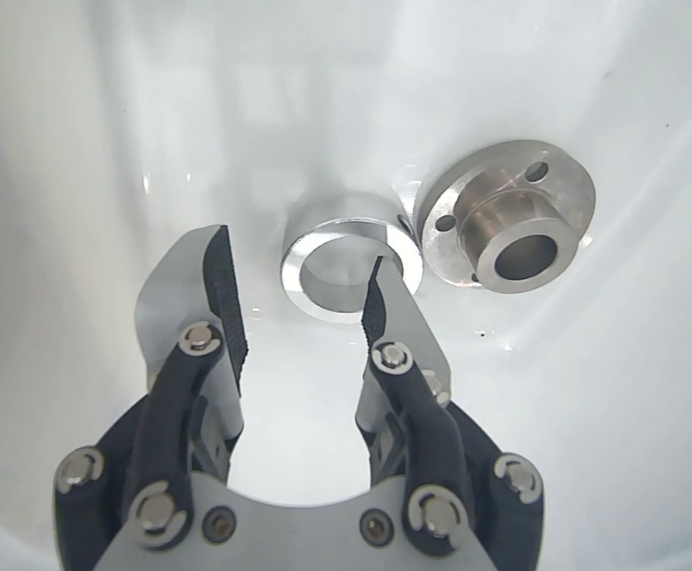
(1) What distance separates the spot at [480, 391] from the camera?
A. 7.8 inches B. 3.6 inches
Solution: A
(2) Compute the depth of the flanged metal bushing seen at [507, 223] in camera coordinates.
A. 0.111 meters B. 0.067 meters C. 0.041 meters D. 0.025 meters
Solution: A
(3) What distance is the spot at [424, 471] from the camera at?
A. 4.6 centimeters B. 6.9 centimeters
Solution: B
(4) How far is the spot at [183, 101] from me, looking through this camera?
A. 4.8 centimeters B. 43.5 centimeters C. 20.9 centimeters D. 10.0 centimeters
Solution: D
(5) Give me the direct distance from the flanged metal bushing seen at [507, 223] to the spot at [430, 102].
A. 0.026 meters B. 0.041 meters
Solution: B
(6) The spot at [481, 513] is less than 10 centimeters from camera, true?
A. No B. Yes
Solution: B
